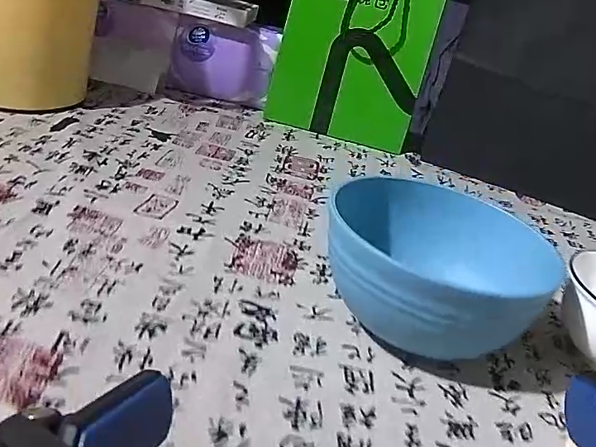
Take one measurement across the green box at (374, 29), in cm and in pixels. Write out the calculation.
Physical size ≈ 17.7 cm
Edge pixels: (288, 6), (433, 46)
Apparent size = √((433 − 288)² + (46 − 6)²) = 150 px
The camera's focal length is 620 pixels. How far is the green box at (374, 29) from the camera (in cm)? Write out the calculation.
Distance = focal length × physical size / apparent size = 620 × 17.7 / 150 = 73.2 cm
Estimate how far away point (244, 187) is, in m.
0.534
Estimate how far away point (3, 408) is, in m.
0.235
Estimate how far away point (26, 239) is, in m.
0.361
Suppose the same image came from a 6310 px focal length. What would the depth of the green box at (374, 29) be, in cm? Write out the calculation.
Distance = focal length × physical size / apparent size = 6310 × 17.7 / 150 = 744.6 cm
